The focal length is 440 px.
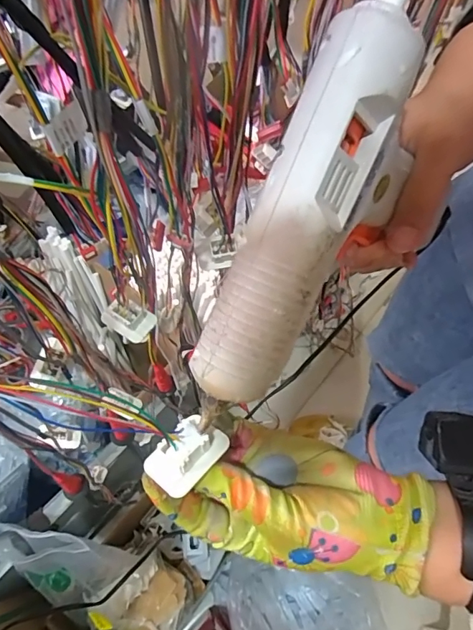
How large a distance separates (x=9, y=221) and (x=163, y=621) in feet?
2.431

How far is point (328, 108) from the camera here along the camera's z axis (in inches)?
7.30

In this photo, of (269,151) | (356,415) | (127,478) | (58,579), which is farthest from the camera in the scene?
(356,415)

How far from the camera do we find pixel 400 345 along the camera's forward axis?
61.2 centimetres

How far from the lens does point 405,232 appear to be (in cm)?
25.0

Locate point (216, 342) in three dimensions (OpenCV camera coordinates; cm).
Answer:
(-1.0, 1.3, 20.4)

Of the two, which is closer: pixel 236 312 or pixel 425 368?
pixel 236 312

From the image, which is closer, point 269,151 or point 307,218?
point 307,218

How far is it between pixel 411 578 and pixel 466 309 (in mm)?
342

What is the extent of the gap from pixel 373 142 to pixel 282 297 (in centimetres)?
7.8

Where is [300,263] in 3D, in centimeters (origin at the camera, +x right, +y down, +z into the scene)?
(2.6, -2.1, 19.4)

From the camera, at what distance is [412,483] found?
26.1cm

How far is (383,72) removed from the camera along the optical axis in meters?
0.182

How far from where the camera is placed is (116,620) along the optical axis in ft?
2.016

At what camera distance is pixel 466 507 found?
9.56 inches

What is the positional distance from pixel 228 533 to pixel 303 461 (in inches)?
2.36

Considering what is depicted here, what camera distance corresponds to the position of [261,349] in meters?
0.200

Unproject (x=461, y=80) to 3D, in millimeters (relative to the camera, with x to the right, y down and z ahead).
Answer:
(123, -129, 270)

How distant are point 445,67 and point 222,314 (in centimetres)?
20.0

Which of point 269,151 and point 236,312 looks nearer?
point 236,312

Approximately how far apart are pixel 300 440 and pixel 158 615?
0.532 metres

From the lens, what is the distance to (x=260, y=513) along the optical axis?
0.229 meters

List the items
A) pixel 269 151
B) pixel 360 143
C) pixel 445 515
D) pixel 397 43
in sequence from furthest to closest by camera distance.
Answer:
pixel 269 151 → pixel 445 515 → pixel 360 143 → pixel 397 43
